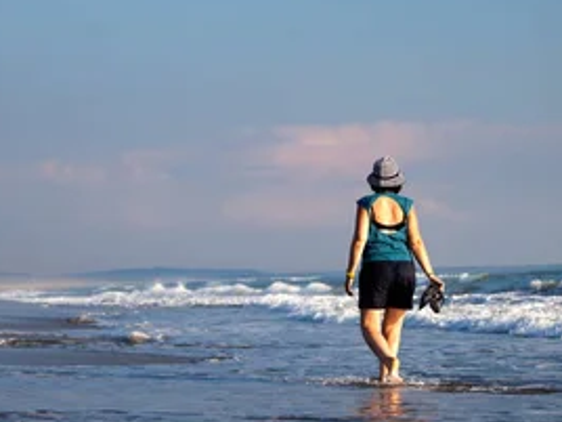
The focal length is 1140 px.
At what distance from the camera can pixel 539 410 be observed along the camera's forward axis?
280 inches

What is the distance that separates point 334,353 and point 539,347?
2489 mm

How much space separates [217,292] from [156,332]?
3387cm

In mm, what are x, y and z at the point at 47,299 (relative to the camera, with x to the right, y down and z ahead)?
(-9901, 3739, 48270)

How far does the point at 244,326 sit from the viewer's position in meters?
21.2

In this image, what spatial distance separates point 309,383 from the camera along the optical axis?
30.7 ft

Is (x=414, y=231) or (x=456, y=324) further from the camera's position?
(x=456, y=324)

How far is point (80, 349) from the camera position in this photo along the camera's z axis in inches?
558

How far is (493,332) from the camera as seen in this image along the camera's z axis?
17217 mm

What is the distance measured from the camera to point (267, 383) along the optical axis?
9317 millimetres

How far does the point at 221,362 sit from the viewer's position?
39.1 feet

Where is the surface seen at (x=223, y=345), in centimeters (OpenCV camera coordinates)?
(-77, 179, 1516)

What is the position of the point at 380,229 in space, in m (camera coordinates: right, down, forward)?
(0.84, 0.16, 9.60)

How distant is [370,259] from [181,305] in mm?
27905

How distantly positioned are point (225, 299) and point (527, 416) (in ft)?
122

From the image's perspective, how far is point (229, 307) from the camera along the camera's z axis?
3406 cm

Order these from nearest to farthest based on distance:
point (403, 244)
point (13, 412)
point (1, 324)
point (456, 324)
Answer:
point (13, 412), point (403, 244), point (456, 324), point (1, 324)

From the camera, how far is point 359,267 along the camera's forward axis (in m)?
9.61

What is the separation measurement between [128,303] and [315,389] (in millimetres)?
32425

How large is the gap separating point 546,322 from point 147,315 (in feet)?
43.3

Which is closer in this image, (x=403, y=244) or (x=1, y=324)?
(x=403, y=244)

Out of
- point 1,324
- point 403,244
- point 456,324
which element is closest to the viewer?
point 403,244
